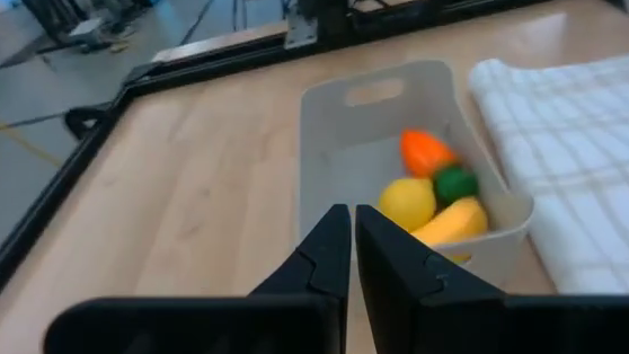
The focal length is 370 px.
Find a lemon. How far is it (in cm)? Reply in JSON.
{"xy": [406, 202], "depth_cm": 27.6}
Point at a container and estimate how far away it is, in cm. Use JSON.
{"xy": [359, 109], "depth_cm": 34.7}
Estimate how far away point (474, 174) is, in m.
0.282
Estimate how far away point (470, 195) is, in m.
0.276
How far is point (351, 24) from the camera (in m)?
0.560
